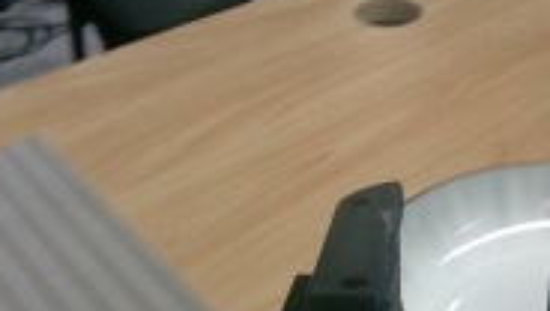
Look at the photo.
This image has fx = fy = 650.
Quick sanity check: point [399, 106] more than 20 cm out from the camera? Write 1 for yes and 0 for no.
1

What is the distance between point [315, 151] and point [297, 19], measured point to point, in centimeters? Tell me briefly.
Measured point to point, point [315, 151] and point [297, 19] are 16.3 cm apart.

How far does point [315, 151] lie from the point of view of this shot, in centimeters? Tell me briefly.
Seen from the camera, point [315, 151] lies at a depth of 35.4 cm.

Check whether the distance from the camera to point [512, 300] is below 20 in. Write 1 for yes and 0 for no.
1

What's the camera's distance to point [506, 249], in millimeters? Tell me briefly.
The estimated depth of point [506, 249] from the camera is 252 mm.

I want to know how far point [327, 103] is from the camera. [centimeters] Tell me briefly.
Point [327, 103] sits 39.1 cm from the camera.

